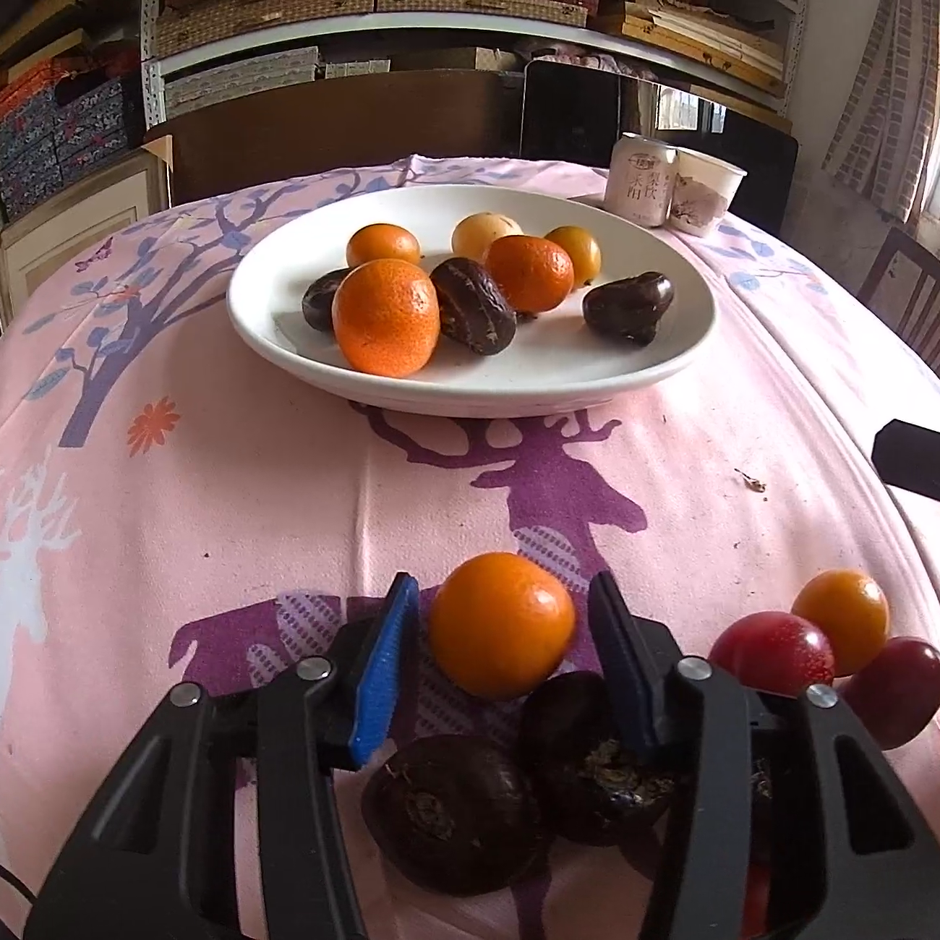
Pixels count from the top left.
> How wide is the orange fruit at (501,621), so I know how far to open the claw? No need to be exact.
Around 0.03 meters, I'd say.
> Work out how far the white plate at (557,366) is from the dark chestnut-like fruit at (453,814). No need to be exact.
Close to 0.17 meters.
> Determine whether the dark chestnut-like fruit at (453,814) or the white plate at (557,366) is closer to the camera.
The dark chestnut-like fruit is nearer.
